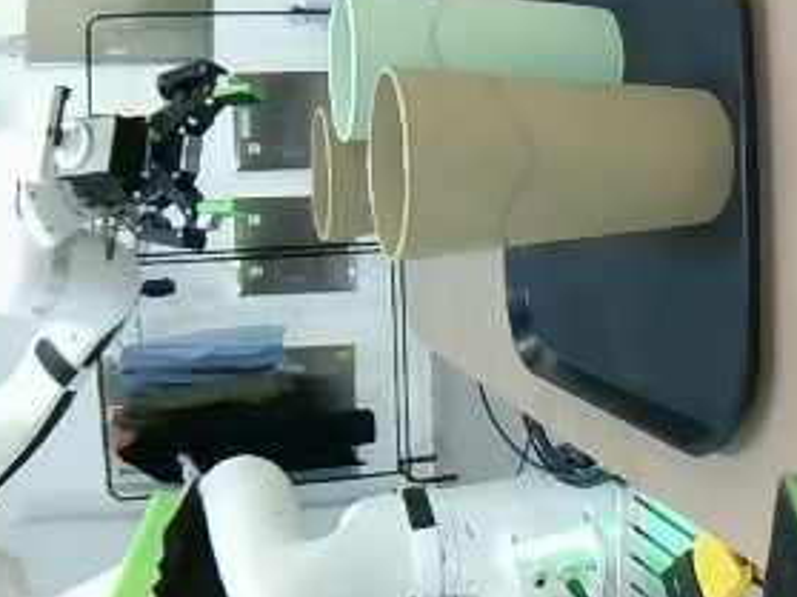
If the robot picked up the black tray located at (x=641, y=321), would it need to carry it left or right to reach the tan cup located at (x=487, y=161)?
[A] right
[B] left

[B]

As the frame is displayed, does the mint green cup located at (x=544, y=41) sit down or up from the tan cup located at (x=487, y=161)?
[A] up
[B] down

[A]

Is the width of the tan cup located at (x=487, y=161) over 0.03 m?
[A] Yes
[B] No

[A]

